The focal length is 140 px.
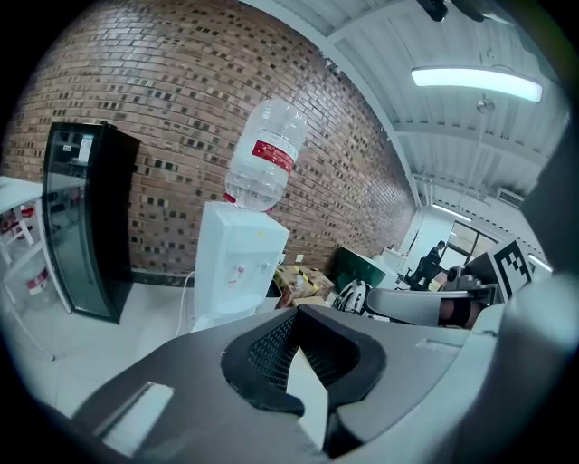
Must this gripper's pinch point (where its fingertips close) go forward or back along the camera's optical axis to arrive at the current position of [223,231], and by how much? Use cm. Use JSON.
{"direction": "forward", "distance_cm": 25.2}

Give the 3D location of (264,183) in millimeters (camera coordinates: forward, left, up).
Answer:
(452, 93, 171)

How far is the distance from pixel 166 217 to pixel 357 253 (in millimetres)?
2466

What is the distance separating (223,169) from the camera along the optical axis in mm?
782

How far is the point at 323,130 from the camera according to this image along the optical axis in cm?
100.2

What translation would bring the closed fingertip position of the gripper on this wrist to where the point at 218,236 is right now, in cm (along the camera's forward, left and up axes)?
(27.0, 22.6, 4.1)

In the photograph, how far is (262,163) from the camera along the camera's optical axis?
40.9cm

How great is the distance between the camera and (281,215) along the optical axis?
3.762 feet

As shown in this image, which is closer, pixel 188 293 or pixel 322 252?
pixel 188 293

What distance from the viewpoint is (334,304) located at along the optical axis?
1.24 meters

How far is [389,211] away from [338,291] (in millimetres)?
1825

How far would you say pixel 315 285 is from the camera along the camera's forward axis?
1194 mm

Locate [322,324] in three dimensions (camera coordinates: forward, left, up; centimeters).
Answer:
(7.4, -1.9, -5.7)

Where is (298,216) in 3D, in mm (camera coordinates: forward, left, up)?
(1241, -68, 153)

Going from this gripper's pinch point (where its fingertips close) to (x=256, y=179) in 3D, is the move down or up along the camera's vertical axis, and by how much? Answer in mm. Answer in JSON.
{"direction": "up", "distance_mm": 231}

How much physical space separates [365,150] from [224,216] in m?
1.70

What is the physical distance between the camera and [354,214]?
167.8 cm

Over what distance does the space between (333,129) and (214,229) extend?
128.7 centimetres

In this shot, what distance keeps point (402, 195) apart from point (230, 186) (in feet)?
10.75

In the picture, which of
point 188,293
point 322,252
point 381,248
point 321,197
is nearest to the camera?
point 188,293

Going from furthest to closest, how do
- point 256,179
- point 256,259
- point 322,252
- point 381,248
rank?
point 381,248 > point 322,252 > point 256,259 > point 256,179

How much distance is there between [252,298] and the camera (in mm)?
599

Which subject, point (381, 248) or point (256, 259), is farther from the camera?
point (381, 248)

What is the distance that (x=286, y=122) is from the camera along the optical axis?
0.39 meters

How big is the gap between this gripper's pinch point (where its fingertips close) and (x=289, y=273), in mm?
1184

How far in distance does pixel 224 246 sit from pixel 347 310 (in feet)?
3.83

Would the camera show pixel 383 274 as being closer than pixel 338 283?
Yes
